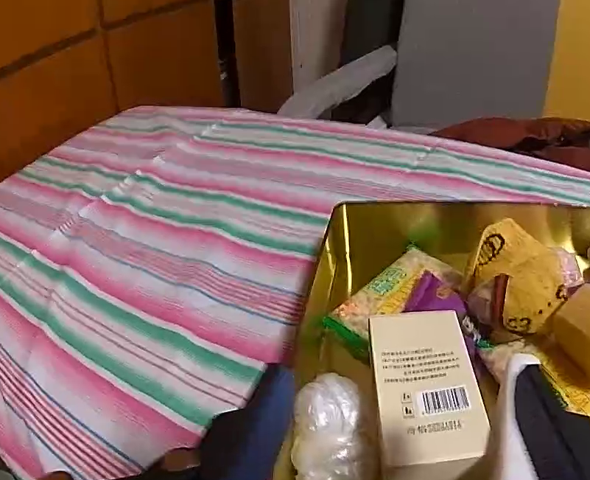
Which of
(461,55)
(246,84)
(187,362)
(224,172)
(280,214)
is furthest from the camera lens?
(246,84)

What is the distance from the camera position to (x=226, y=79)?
4.118ft

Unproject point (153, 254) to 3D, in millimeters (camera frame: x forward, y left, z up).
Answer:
(420, 136, -13)

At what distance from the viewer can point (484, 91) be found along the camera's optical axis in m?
0.938

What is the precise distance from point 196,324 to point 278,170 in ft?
0.798

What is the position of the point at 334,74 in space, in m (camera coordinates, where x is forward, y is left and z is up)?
(0.877, -0.068, 0.333)

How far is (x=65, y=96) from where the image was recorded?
2.648 feet

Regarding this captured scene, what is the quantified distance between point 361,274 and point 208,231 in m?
0.161

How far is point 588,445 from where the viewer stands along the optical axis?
0.226ft

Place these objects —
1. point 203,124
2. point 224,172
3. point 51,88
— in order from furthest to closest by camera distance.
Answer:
point 51,88 → point 203,124 → point 224,172

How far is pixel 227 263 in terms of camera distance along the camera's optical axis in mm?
396

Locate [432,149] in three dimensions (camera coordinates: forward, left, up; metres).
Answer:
(0.526, -0.163, 0.111)

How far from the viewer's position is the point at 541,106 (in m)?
0.870

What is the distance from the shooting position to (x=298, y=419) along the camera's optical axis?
216 millimetres

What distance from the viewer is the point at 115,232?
46.2 centimetres

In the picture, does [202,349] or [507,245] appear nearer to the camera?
[507,245]

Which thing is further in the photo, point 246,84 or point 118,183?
point 246,84

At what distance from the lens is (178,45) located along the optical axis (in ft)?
3.451

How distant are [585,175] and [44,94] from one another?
916mm

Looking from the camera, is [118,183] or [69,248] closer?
[69,248]

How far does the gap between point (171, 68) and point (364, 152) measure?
73.0 cm

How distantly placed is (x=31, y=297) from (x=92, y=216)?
137 millimetres

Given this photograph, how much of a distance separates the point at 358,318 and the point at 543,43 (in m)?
0.867
